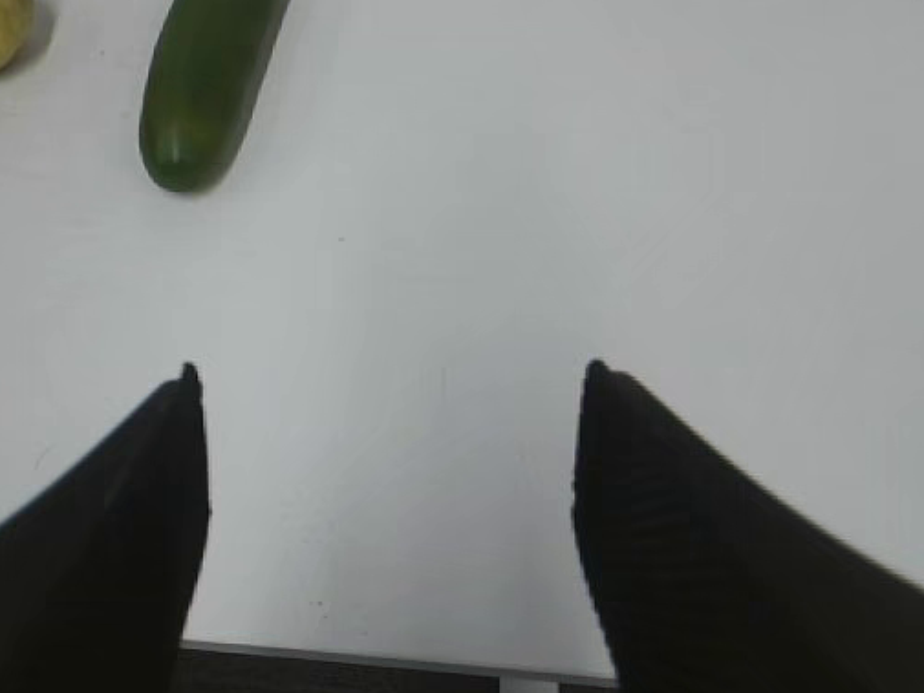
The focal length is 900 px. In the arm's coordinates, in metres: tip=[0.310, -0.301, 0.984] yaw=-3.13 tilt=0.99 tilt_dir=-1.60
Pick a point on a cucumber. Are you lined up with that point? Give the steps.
Cucumber: pixel (216, 41)
Spot straight below the gripper: (340, 667)
Offset right in the picture ~ -0.062 m
Offset up in the picture ~ 0.254 m
Picture right, in the arm's axes = (cos(yaw), sin(yaw)) = (cos(-3.13), sin(-3.13)) = (-1.000, -0.012)
Picture up, in the arm's axes = (-sin(yaw), cos(yaw)) = (0.012, -1.000)
Move = offset right * picture right + offset up * picture up = -0.062 * (-1.000, -0.012) + 0.254 * (0.012, -1.000) = (0.065, -0.253) m
New position = tip + move = (0.310, -0.301) + (0.065, -0.253) = (0.375, -0.554) m
Distance to move = sqrt(0.065**2 + (-0.253)**2) = 0.261 m
Lined up (within 0.02 m)? 0.261 >= 0.02, so no
